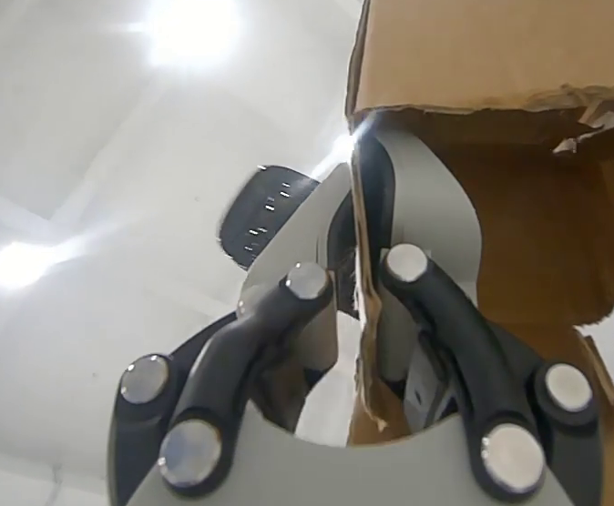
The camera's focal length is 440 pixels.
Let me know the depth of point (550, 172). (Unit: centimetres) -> 17.8 cm.
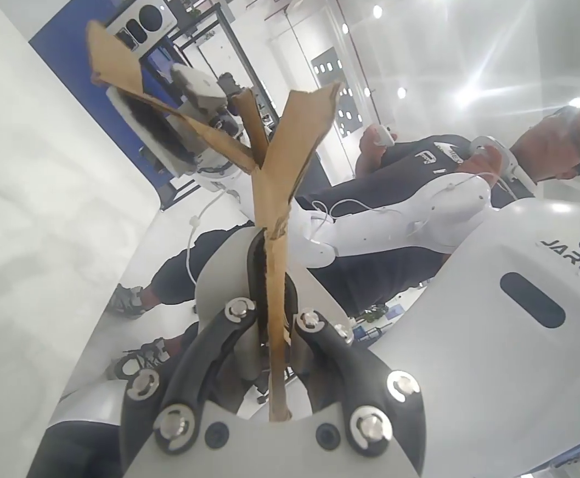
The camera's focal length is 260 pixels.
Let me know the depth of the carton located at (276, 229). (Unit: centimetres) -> 10.7 cm.
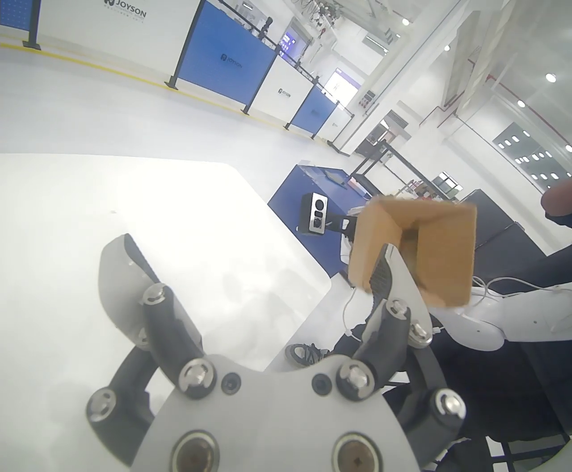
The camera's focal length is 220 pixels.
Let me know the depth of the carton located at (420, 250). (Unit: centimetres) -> 17.1 cm.
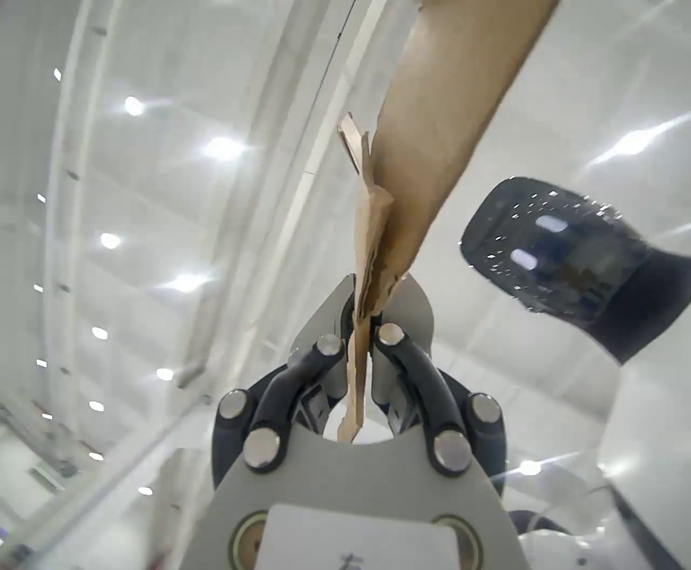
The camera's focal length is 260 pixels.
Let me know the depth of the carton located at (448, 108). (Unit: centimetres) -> 6.4 cm.
